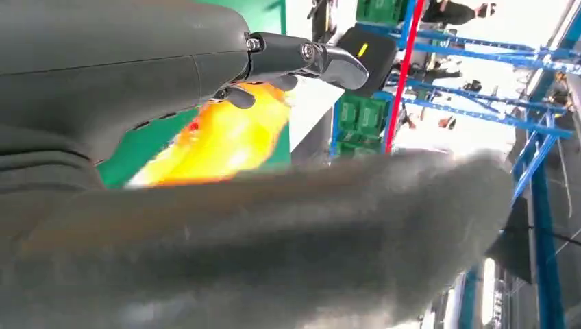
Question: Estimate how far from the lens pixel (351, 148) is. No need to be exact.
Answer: Approx. 281 cm.

